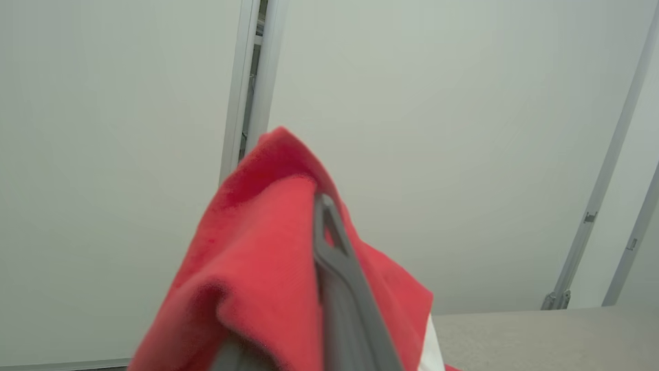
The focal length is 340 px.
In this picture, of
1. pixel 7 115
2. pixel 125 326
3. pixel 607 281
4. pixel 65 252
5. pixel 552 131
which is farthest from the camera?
pixel 607 281

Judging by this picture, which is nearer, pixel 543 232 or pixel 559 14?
pixel 559 14

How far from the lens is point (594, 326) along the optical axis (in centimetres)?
59.2

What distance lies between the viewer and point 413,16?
27.11 inches

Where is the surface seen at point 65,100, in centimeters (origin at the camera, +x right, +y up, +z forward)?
(-42.3, 13.6, 50.7)

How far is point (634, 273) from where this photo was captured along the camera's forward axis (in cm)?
96.5

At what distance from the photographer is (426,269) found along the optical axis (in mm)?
928

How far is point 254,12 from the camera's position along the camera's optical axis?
582 mm

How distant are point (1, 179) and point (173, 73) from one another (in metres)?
0.326

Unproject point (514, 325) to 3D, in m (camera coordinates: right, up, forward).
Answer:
(0.300, -0.227, 0.552)

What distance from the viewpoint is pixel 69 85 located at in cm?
50.3

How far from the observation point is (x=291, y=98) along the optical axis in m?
0.648

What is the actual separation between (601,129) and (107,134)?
1.296 meters

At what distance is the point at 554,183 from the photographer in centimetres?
102.2

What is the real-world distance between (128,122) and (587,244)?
1.352 metres

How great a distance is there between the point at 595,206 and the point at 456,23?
0.802 m

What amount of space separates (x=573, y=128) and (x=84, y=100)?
1.190 metres

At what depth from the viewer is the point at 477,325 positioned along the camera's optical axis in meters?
0.534

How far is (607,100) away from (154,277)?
4.241 feet

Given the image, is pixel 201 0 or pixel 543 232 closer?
pixel 201 0

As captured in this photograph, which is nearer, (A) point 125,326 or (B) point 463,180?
(A) point 125,326

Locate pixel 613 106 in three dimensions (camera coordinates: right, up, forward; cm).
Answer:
(85.2, 23.8, 102.0)

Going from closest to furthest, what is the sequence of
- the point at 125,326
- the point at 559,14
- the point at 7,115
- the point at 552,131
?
the point at 7,115, the point at 125,326, the point at 559,14, the point at 552,131
